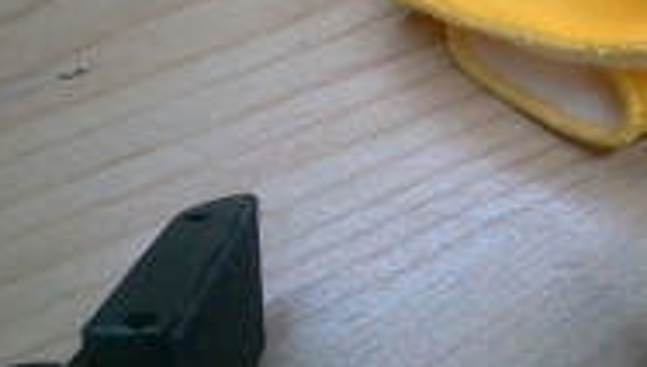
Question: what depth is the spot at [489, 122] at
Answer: 125 mm

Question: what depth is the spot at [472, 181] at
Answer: 119 mm

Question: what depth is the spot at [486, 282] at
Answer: 110 mm

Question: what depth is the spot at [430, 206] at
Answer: 117 mm

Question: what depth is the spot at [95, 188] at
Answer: 124 mm

